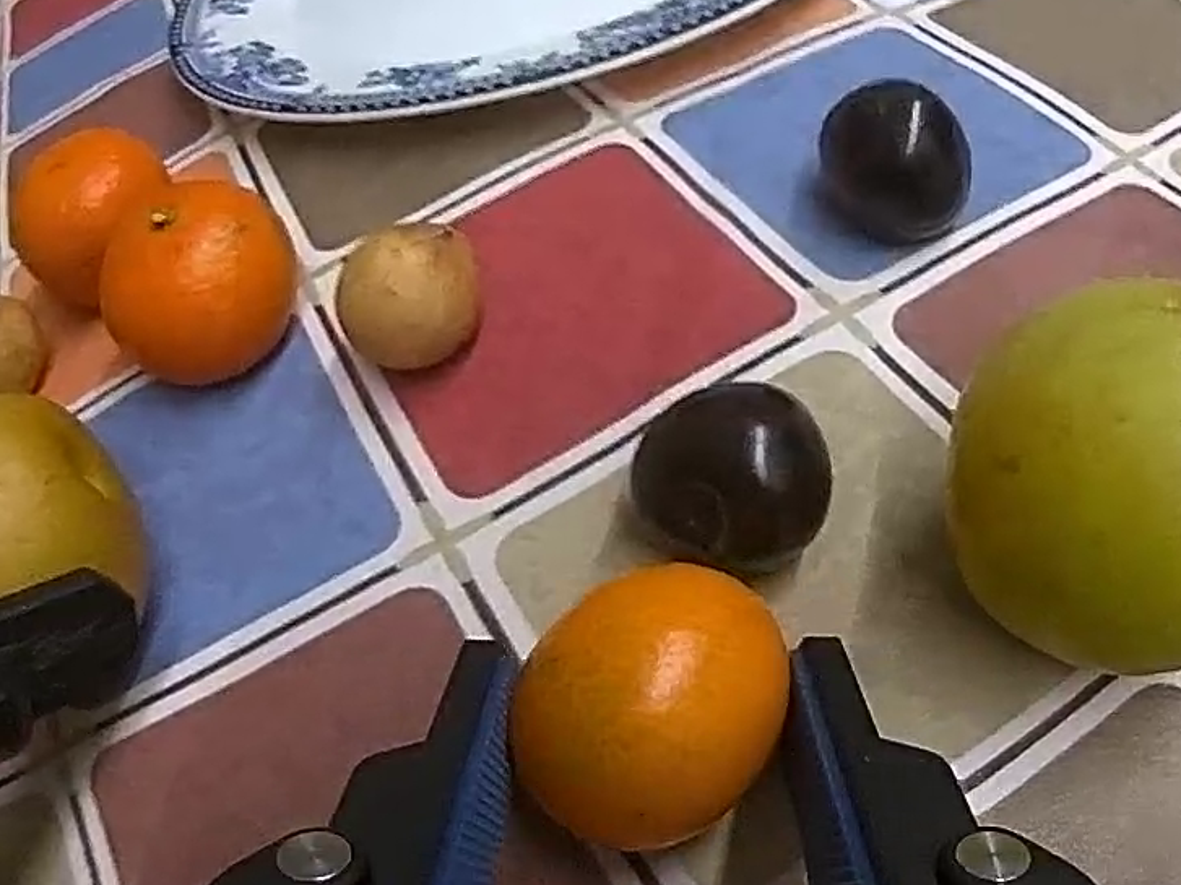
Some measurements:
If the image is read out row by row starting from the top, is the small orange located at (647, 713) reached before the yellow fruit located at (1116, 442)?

no

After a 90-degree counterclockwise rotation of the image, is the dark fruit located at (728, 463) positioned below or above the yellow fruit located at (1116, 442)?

below

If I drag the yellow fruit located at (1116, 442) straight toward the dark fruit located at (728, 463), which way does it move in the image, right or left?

left

